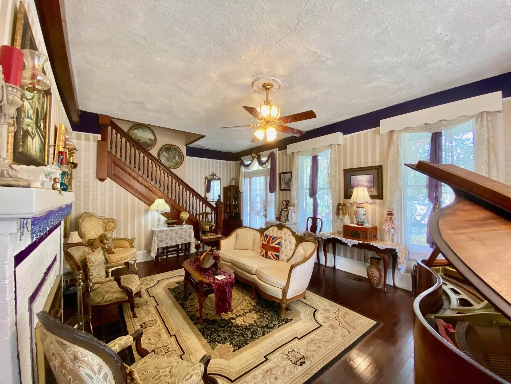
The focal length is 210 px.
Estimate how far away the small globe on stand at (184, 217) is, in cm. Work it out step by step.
Endpoints: (184, 210), (184, 225)
True size ≈ 35.4 cm
Apparent size = 225 − 210 = 15 px
Depth = focal length × true size / apparent size = 210 × 35.4 / 15 = 495.6 cm
